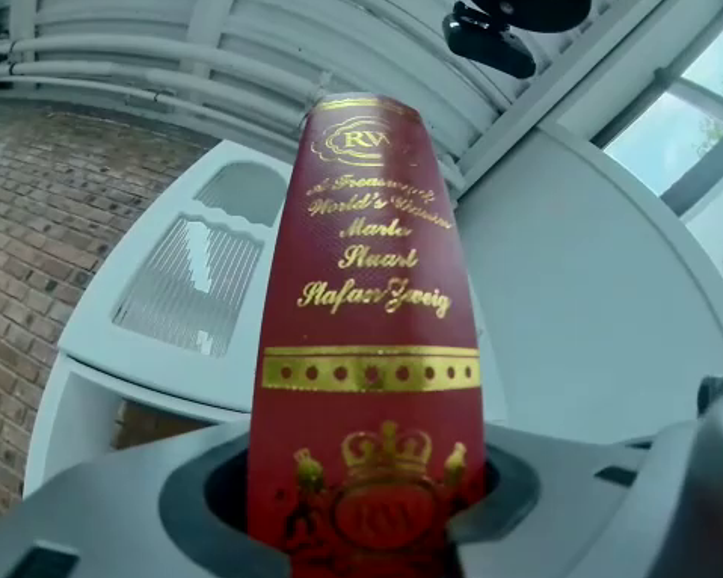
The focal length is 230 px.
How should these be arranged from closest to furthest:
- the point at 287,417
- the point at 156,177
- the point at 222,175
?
1. the point at 287,417
2. the point at 222,175
3. the point at 156,177

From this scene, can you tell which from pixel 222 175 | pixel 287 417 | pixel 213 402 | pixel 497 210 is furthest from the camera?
pixel 497 210

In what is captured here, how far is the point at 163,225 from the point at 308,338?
44.6cm

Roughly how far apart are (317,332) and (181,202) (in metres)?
0.494

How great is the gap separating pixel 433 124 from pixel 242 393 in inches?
71.38

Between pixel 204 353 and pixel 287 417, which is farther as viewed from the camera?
pixel 204 353

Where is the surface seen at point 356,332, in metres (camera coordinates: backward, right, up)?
(-0.064, -0.001, -0.013)

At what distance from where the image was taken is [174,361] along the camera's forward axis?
0.239m

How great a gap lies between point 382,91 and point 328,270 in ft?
5.596

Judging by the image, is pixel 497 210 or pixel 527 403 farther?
pixel 497 210

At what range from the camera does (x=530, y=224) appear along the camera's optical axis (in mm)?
1052

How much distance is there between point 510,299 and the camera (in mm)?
1042

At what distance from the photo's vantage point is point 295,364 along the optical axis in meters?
0.063

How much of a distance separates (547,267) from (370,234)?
1.216 m

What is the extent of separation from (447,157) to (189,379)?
1.852 metres

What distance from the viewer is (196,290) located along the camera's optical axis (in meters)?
0.311

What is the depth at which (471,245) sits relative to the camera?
1385mm

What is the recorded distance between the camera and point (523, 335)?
927 millimetres

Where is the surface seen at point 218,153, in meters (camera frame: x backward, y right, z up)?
(-0.498, -0.379, 0.371)

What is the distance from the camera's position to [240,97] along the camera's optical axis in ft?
2.895

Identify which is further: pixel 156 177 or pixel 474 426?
pixel 156 177

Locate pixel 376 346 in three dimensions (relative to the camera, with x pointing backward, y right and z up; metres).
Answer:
(-0.063, 0.004, -0.016)

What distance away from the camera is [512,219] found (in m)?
1.162
